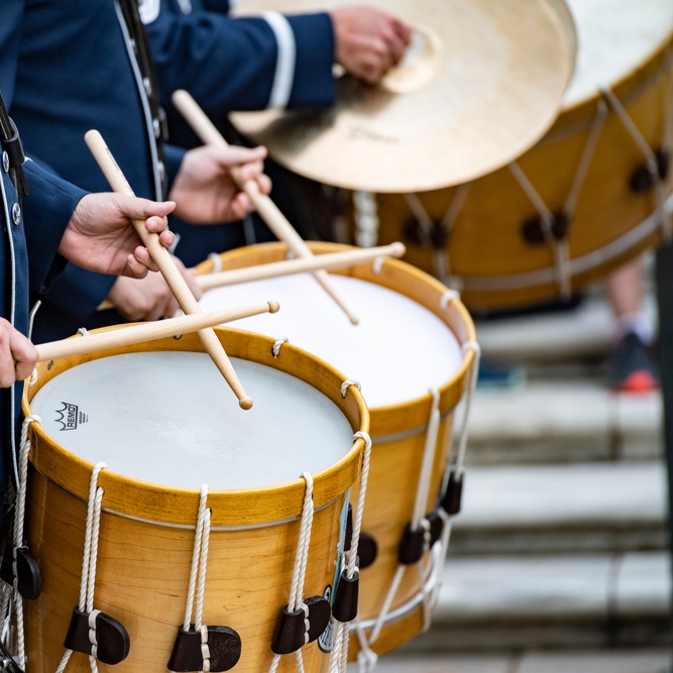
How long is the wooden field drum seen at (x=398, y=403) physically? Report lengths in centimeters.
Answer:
47
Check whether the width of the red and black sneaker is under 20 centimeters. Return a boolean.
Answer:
true
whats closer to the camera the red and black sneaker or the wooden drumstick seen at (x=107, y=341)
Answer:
wooden drumstick
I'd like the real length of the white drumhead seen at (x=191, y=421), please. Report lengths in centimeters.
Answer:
34
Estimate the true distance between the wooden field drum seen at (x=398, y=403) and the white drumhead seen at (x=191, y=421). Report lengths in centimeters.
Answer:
26
